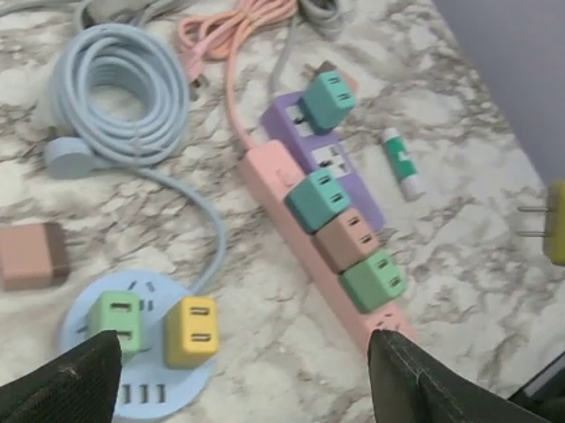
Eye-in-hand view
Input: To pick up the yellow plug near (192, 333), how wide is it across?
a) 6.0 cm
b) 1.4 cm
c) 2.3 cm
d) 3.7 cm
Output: d)
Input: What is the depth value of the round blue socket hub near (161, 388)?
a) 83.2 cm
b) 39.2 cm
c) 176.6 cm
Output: b)
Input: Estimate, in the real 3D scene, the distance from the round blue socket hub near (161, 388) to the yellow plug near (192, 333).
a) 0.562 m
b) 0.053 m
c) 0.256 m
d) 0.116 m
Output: b)
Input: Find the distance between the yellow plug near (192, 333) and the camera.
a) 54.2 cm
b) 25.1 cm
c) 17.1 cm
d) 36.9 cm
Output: d)
